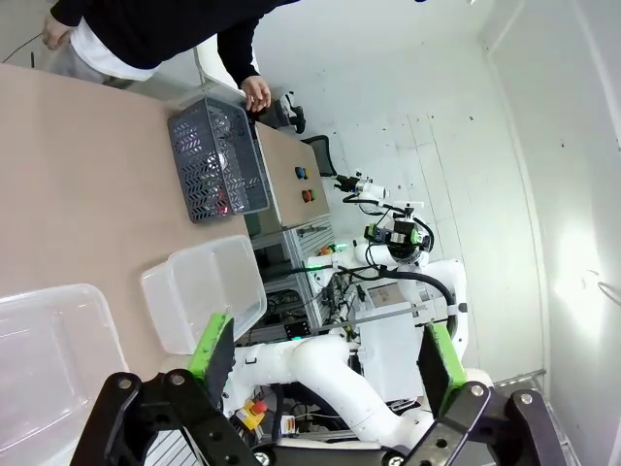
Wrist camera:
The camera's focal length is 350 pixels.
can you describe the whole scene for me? a gripper with green-edged fingers is in the foreground, beside a tan table holding clear plastic containers and a dark grey basket. a person in a dark top stands by the table, and white robot arms with cables are nearby. white walls surround the area.
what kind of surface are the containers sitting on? a plain tan tabletop
What depth would a depth sensor at the camera report for the spot at pixel 612,284? Give it in feet. 6 feet
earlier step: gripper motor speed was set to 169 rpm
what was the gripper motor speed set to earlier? it was set to 169 rpm.
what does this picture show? it shows a robot workspace with a gripper up close, a table with plastic bins and a basket, white robot arms and a person standing by the table.
